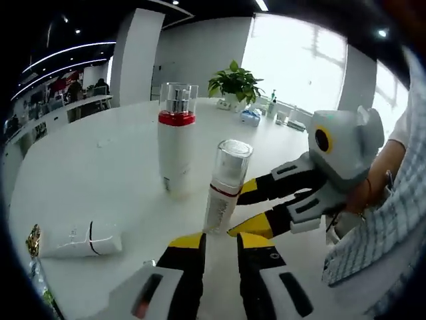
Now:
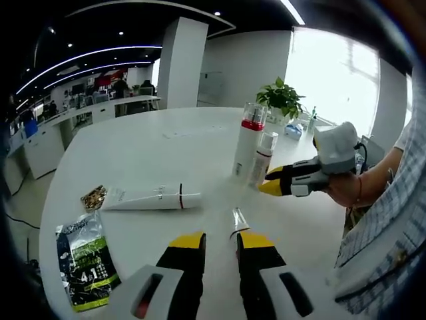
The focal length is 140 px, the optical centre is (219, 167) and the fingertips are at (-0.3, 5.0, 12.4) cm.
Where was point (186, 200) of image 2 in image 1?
[97, 246]
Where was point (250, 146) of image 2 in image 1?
[175, 152]
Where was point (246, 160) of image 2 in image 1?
[174, 172]
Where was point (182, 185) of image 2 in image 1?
[93, 225]
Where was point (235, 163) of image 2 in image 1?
[162, 178]
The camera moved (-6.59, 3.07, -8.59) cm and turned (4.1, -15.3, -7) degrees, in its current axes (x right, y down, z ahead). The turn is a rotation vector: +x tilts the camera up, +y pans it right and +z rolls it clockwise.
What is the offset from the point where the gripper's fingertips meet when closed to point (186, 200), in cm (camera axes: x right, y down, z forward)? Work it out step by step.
Match in image 1: (97, 246)
Lens distortion: too large to triangulate
Depth ≈ 20.5 cm
Right of the camera ≈ -5.1 cm
Down from the camera ≈ 4.9 cm
From the fingertips = (right, down, depth) - fingertips = (-5.1, 4.9, 20.5) - (-0.3, 5.0, 12.4) = (-4.8, -0.1, 8.1) cm
If I closed now, would that point be between the fingertips? no
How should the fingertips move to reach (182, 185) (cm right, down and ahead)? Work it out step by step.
Match in image 1: (93, 225)
Lens distortion: too large to triangulate
Depth ≈ 22.3 cm
Right of the camera ≈ -6.1 cm
Down from the camera ≈ 2.9 cm
From the fingertips = (right, down, depth) - fingertips = (-6.1, 2.9, 22.3) - (-0.3, 5.0, 12.4) = (-5.8, -2.1, 9.9) cm
If I closed now, would that point be between the fingertips? no
